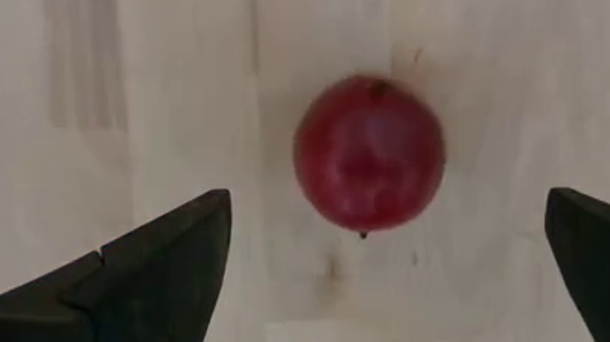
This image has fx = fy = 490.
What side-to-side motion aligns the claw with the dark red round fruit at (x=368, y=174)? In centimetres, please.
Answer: Left: 0.2 centimeters
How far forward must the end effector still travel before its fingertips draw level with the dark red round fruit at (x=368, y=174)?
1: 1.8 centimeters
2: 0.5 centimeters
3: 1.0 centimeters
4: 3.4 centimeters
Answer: 4
